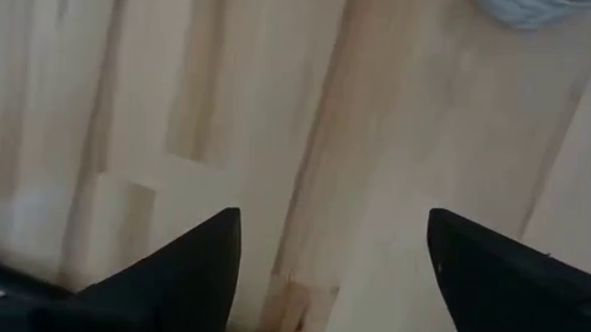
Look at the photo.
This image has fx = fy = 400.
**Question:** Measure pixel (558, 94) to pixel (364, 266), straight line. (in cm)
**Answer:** 14.8 centimeters

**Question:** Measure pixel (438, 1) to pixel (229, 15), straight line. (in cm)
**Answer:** 11.8 centimeters

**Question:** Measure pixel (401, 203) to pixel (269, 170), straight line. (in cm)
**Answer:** 8.3 centimeters

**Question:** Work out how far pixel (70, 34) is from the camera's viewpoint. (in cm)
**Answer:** 25.4 centimeters

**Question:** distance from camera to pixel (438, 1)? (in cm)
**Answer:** 21.2 centimeters

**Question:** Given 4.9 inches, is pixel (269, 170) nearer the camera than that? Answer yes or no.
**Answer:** no

